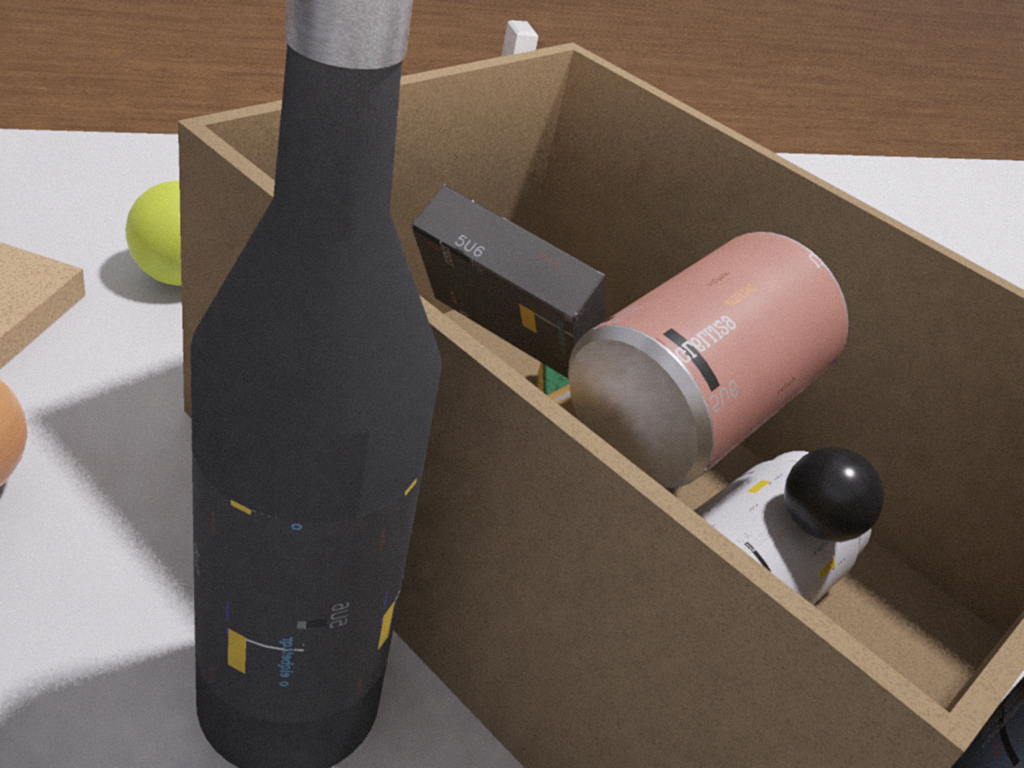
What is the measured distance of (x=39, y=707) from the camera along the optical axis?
40.2 cm

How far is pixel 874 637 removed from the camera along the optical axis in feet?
1.672

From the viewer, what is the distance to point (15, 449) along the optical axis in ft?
1.497

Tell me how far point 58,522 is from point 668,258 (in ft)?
1.174

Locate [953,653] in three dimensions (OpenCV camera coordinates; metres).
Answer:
(0.224, 0.136, 0.511)

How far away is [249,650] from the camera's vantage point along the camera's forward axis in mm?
348

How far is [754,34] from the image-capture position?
10.537 feet

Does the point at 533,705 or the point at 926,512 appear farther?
the point at 926,512

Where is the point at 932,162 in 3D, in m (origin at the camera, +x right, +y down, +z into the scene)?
(0.422, -0.222, 1.013)

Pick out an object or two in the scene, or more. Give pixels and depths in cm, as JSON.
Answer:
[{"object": "can", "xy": [709, 355], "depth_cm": 38.8}, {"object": "bottle", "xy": [311, 414], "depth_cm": 28.1}]

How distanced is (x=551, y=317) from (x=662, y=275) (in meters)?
0.178

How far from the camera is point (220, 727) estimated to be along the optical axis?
1.275ft

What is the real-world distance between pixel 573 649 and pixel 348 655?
8.1cm

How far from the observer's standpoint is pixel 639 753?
36.1 cm

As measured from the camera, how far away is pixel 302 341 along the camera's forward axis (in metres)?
0.275

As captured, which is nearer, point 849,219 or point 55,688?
point 55,688

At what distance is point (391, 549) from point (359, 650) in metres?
0.049

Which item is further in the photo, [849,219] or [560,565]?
[849,219]
